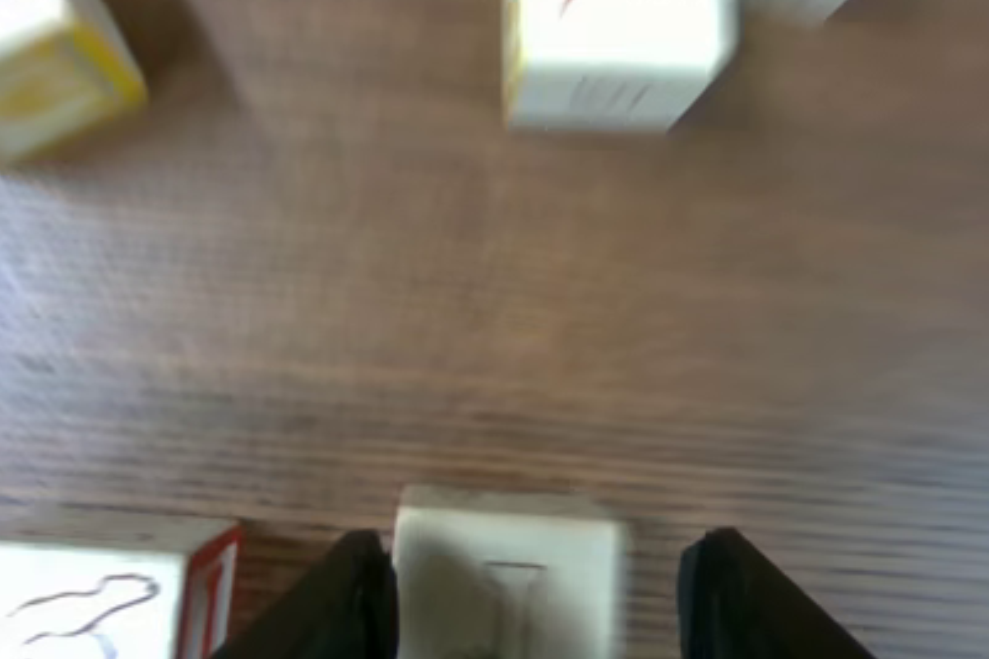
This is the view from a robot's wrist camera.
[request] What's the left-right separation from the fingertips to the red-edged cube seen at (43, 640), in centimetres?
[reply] 6.1 centimetres to the left.
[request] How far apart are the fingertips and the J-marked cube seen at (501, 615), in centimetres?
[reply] Approximately 1.3 centimetres.
